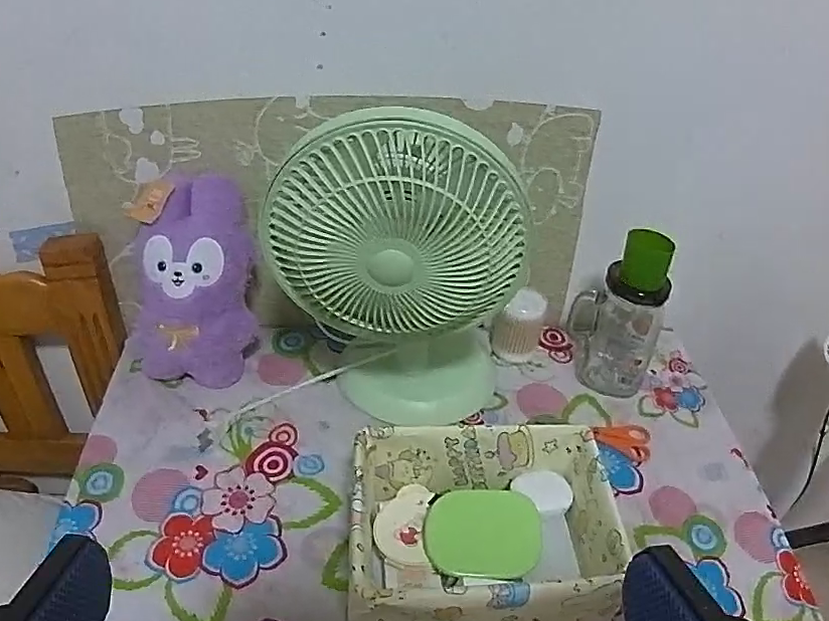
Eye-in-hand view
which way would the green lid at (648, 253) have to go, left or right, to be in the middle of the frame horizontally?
left
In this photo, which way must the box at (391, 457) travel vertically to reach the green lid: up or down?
up
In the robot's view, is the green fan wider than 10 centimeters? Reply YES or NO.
YES
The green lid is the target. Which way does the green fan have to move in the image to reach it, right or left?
right
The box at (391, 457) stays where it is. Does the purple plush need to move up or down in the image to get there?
down
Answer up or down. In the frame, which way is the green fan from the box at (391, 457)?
up
